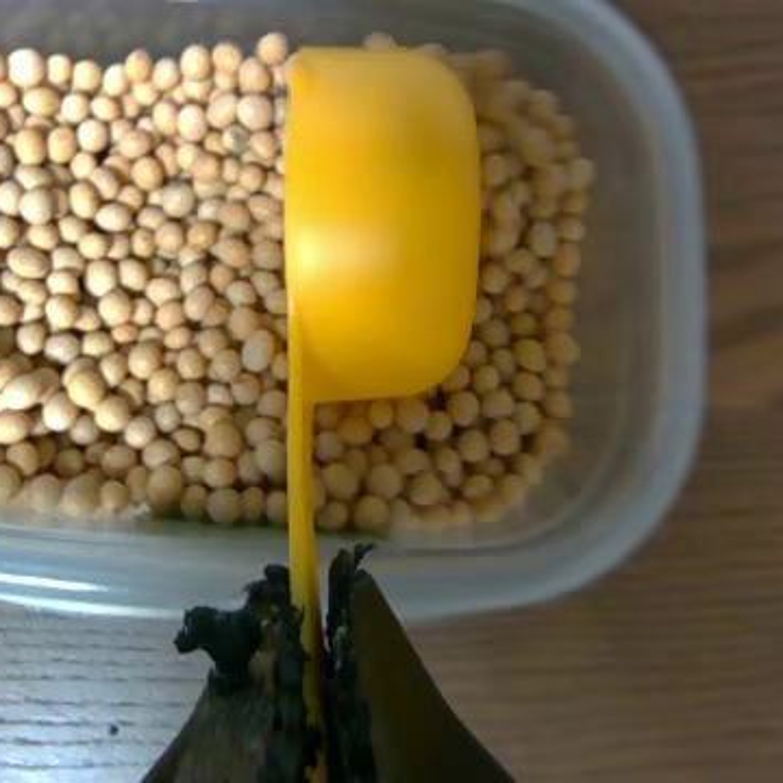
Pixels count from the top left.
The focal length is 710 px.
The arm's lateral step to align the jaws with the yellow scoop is 1.3 centimetres right.
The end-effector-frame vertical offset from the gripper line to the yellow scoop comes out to 5.4 centimetres up.
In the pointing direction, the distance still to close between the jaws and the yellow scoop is 4.2 centimetres.
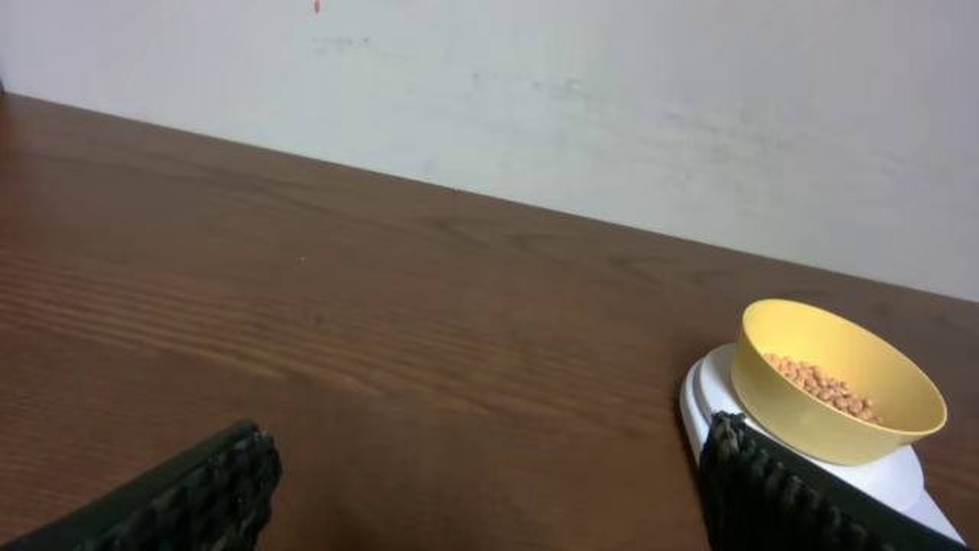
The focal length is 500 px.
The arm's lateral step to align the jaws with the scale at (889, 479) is 23.6 centimetres right.
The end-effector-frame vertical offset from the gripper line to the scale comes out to 16.6 centimetres down.
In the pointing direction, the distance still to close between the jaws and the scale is 14.0 centimetres.
